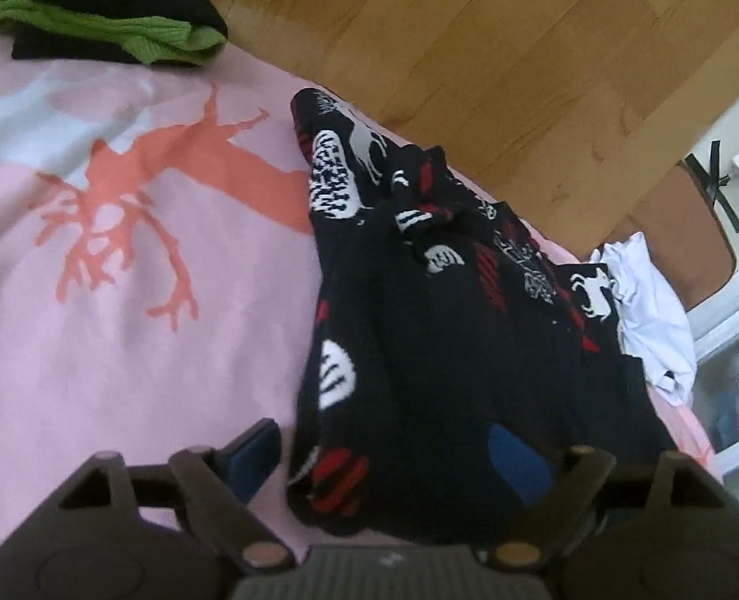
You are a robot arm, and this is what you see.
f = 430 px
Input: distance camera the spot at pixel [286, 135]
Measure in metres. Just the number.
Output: 0.307
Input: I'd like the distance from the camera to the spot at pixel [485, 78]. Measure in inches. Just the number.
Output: 17.2
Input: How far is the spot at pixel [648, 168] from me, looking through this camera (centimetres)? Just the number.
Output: 48.8
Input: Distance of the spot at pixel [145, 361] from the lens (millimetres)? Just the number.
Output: 141
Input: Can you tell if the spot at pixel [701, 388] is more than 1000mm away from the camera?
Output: no
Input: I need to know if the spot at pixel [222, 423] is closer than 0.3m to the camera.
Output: yes
